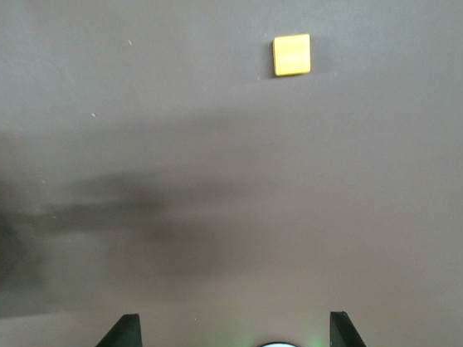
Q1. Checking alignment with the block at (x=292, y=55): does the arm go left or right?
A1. Going by the photo, right.

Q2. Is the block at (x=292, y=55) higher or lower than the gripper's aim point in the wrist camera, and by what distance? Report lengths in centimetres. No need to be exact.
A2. Jog 24 cm up.

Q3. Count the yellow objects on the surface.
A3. There is one yellow object on the surface.

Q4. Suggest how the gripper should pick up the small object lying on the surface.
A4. Close the jaws gently on two opposite sides of it and lift straight up.

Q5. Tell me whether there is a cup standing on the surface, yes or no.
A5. No, there is no cup.

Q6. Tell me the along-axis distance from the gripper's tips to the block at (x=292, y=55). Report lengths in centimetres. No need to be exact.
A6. 33 cm forward.

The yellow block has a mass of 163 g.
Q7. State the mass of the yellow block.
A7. The yellow block has a mass of 163 g.

